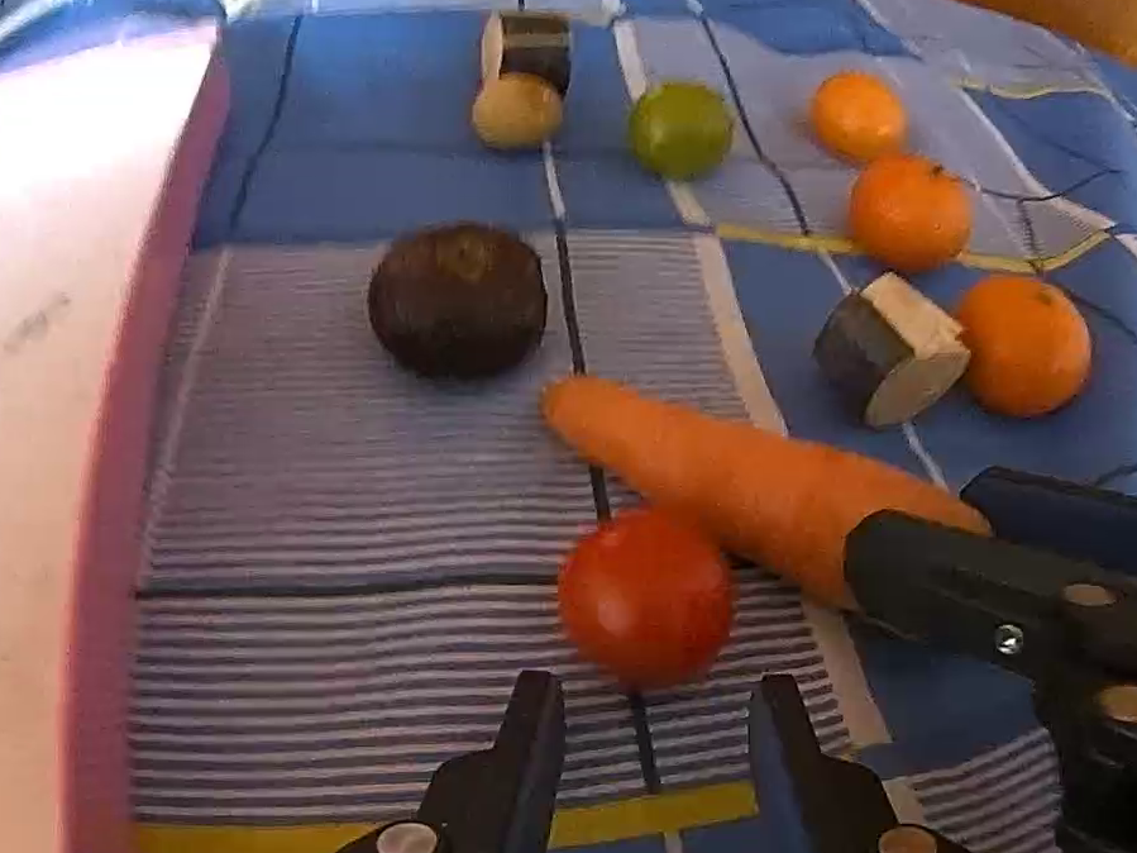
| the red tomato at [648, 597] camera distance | 12 cm |
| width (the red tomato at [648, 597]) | 3 cm |
